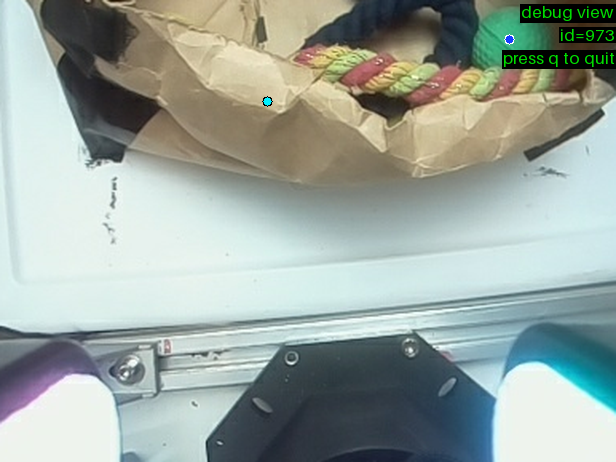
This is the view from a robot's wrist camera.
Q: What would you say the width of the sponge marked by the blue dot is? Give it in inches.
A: 1.4
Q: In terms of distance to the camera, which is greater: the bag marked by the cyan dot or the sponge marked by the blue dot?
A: sponge
